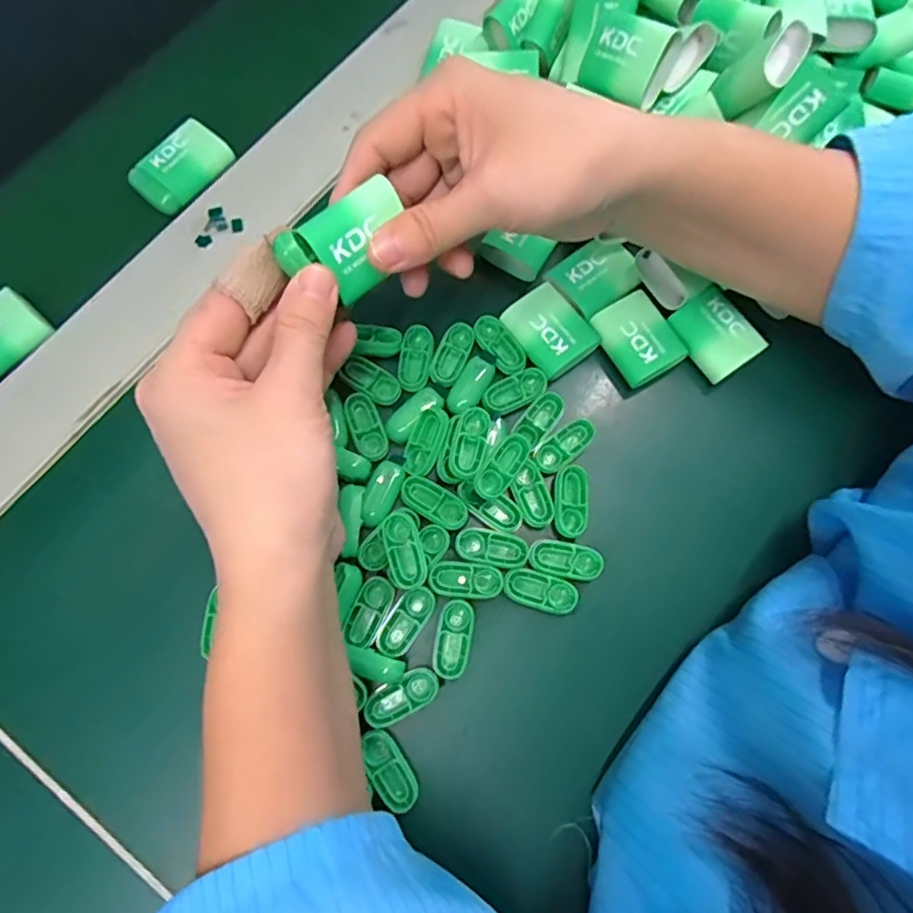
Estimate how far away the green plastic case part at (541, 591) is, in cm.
27.1
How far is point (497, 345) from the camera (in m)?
0.29
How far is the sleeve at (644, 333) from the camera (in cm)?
29.2
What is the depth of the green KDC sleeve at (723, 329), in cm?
29.3
